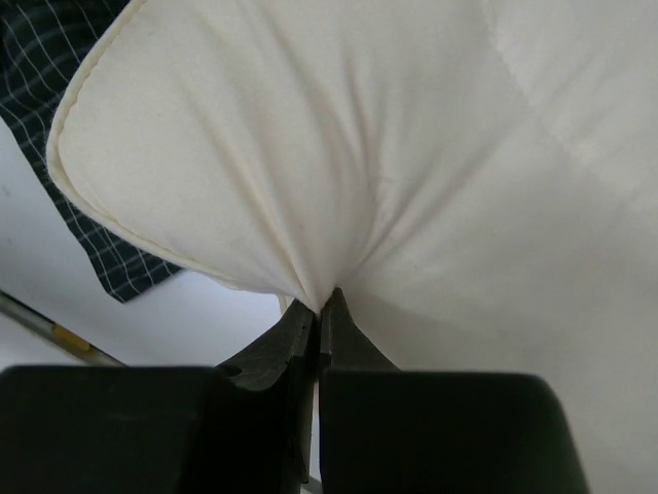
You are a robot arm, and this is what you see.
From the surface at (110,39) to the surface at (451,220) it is 16cm.
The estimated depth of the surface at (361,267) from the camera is 19cm.
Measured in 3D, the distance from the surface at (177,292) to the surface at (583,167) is 28cm.
